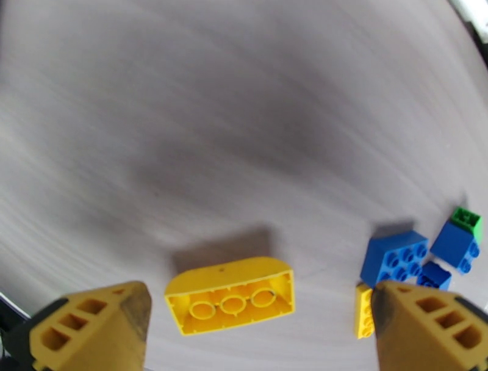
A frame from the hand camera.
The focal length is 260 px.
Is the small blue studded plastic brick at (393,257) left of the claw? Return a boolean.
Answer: false
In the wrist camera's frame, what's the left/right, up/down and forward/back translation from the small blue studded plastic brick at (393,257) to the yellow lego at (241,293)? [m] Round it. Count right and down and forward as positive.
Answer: -0.10, +0.01, -0.02
